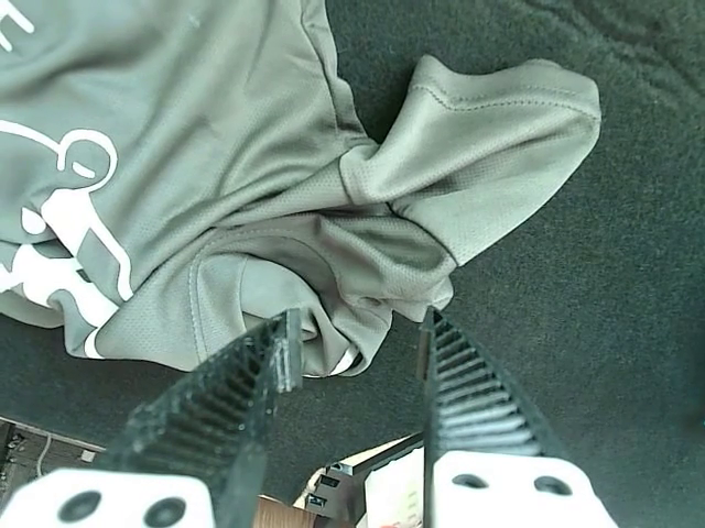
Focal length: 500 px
Q: Need to know the nearer one: the spot at pixel (696, 306) or the grey shirt @ (220, 165).
A) the spot at pixel (696, 306) B) the grey shirt @ (220, 165)
A: B
Q: The spot at pixel (52, 374) is it farther from camera than the spot at pixel (214, 431)?
A) Yes B) No
A: A
Q: Where along the depth axis is the spot at pixel (349, 83), counting from the camera?
A) 21.2 centimetres B) 53.9 centimetres C) 33.8 centimetres
A: A
